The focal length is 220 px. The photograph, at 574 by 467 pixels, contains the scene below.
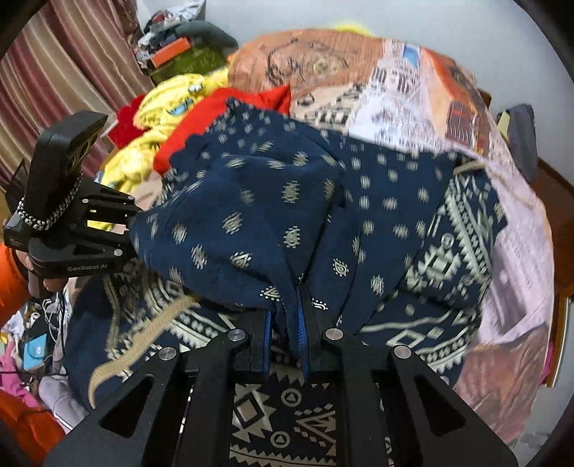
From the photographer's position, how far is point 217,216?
0.131m

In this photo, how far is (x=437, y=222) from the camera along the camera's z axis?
147 mm

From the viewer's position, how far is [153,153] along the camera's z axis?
41.4 cm

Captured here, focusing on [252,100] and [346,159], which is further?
[252,100]

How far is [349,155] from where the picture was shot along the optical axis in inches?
7.62

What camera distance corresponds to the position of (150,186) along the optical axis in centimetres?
35.8

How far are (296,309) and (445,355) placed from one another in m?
0.107

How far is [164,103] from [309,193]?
1.860 ft

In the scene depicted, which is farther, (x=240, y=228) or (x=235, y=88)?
(x=235, y=88)

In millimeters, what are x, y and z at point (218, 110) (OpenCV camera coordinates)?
(-129, -264, 391)

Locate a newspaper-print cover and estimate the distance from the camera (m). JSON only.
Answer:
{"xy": [413, 93], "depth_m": 0.306}

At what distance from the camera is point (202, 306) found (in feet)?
0.456

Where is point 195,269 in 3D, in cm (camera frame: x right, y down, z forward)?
(-5.0, 1.9, 12.3)

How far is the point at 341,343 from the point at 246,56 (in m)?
0.659

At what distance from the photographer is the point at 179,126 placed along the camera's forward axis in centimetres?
37.9

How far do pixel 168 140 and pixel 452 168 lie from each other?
45.9 centimetres

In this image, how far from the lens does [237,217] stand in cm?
13.0

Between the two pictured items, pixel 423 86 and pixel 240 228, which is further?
pixel 423 86
